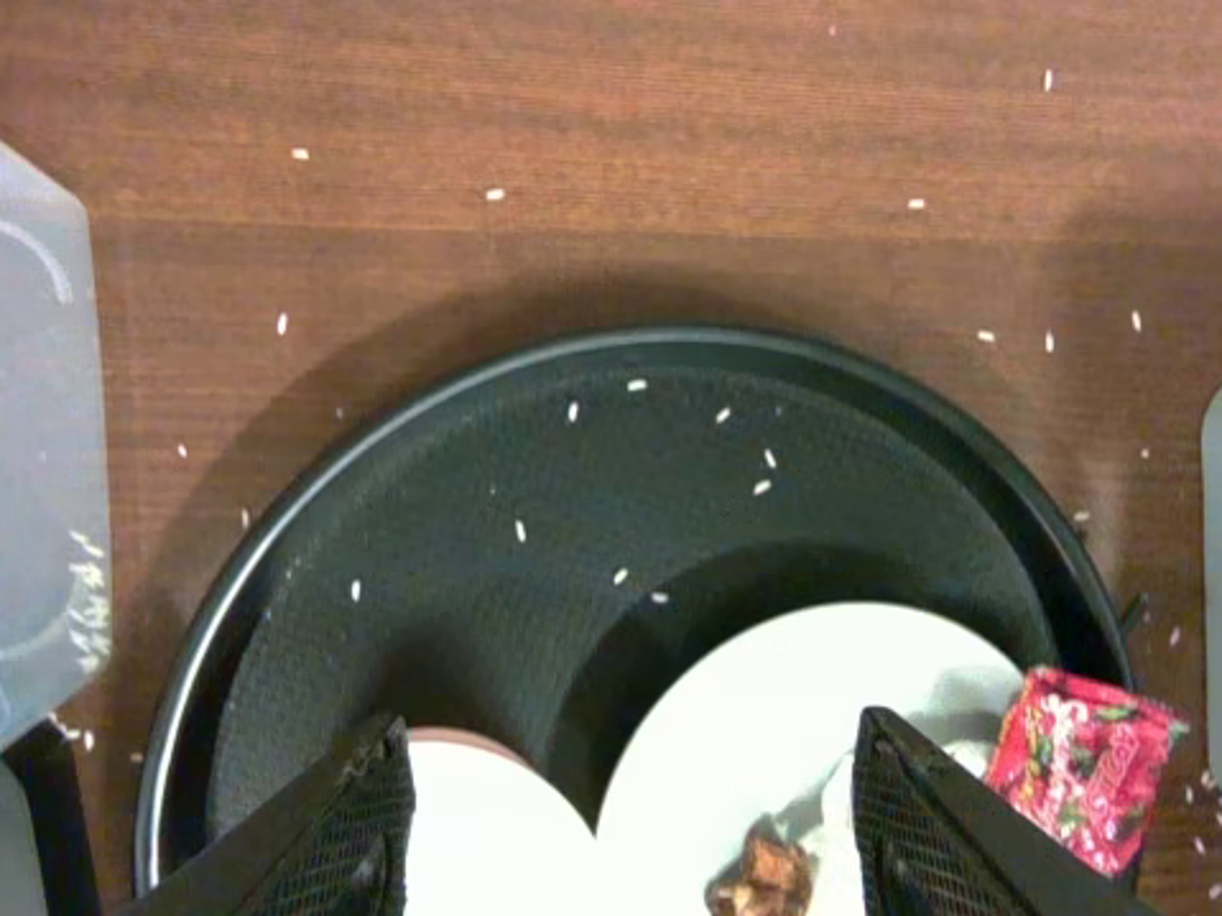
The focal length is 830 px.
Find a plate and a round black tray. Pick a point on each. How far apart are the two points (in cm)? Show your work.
Plate: pixel (743, 741), depth: about 30.9 cm
Round black tray: pixel (567, 549), depth: about 30.0 cm
Gap across the image: about 9.7 cm
Depth gap = 30.9 - 30.0 = 0.9 cm
Distance = sqrt(gap across the image^2 + depth gap^2) = sqrt(9.7^2 + 0.9^2) = 9.7 cm
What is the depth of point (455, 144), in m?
0.296
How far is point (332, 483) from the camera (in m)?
0.276
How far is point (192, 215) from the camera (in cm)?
28.3
